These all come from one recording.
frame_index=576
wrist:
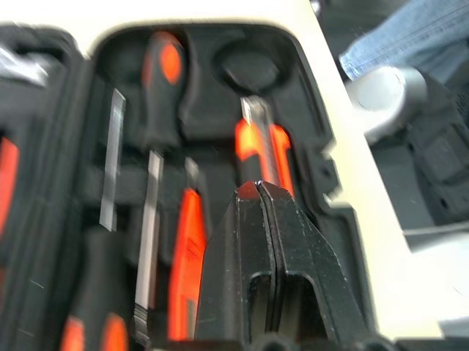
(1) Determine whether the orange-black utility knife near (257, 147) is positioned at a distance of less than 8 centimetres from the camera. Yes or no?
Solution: no
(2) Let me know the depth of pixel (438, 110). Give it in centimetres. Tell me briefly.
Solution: Its depth is about 34 centimetres.
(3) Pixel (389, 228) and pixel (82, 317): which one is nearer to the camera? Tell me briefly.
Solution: Pixel (82, 317) is nearer the lens.
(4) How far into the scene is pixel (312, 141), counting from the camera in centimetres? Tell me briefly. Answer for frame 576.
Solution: The camera is 16 centimetres from pixel (312, 141).
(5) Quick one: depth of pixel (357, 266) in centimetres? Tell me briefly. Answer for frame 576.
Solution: About 13 centimetres from the camera.
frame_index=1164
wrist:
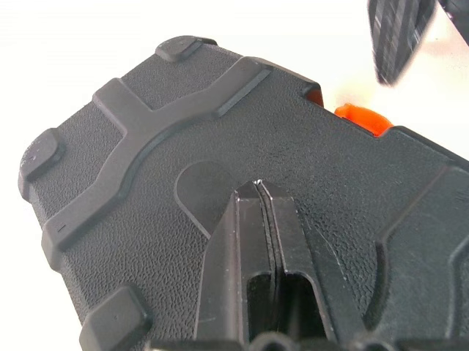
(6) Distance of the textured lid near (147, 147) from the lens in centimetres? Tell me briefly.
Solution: 14 centimetres or so.
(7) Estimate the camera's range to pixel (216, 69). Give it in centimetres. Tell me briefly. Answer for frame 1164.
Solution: 15 centimetres.
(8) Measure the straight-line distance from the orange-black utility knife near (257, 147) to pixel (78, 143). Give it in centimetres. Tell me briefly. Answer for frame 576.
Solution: About 10 centimetres, straight-line.
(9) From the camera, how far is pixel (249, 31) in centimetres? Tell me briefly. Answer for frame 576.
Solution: The depth is 20 centimetres.
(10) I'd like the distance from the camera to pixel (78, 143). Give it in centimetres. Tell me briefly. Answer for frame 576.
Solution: It's about 15 centimetres away.
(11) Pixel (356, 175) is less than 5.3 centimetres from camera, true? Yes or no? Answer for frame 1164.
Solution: no
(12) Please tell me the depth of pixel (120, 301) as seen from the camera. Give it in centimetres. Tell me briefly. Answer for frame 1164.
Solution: About 10 centimetres from the camera.
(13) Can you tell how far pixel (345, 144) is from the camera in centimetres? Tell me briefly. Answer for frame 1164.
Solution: Its depth is about 11 centimetres.
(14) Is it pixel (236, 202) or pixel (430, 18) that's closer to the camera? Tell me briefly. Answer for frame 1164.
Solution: Pixel (236, 202), I think.
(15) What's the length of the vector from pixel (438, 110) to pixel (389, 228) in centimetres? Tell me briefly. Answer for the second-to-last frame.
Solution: I get 25 centimetres.
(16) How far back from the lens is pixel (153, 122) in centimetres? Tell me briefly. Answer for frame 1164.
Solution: Looks like 14 centimetres.
